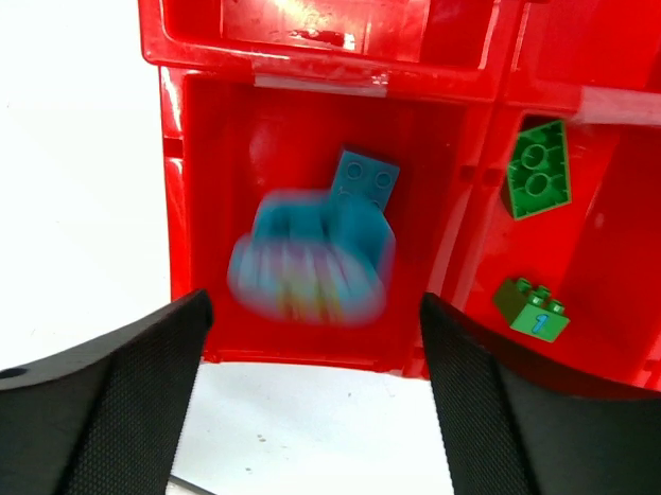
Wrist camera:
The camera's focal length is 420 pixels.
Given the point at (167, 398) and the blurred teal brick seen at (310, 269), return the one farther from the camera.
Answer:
The blurred teal brick seen at (310, 269)
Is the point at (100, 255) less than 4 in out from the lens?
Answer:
No
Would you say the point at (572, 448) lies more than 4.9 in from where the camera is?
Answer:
No
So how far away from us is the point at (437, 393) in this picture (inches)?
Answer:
4.9 in
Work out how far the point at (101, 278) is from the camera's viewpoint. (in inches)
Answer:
10.3 in
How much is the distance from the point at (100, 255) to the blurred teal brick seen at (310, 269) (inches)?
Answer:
6.2 in
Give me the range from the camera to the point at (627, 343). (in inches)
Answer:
8.6 in
